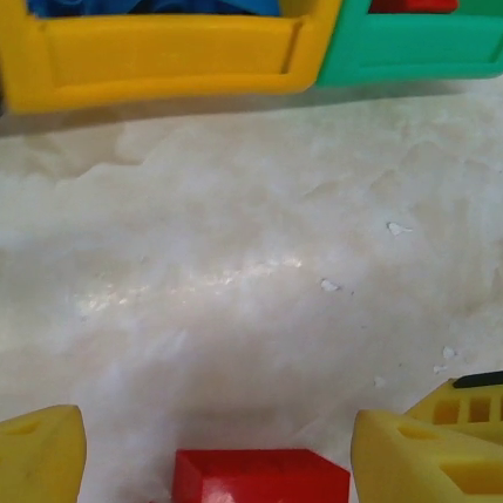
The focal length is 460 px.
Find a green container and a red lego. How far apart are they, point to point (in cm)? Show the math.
Green container: at (476, 41), depth ≈ 21.6 cm
Red lego: at (244, 493), depth ≈ 16.5 cm
Offset in the image plane ≈ 21.9 cm
Depth offset = 21.6 - 16.5 = 5.1 cm
Total distance = sqrt(offset in the image plane^2 + depth offset^2) = sqrt(21.9^2 + 5.1^2) = 22.5 cm
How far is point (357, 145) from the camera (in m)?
0.23
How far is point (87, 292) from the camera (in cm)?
18.3
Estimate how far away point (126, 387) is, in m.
0.18
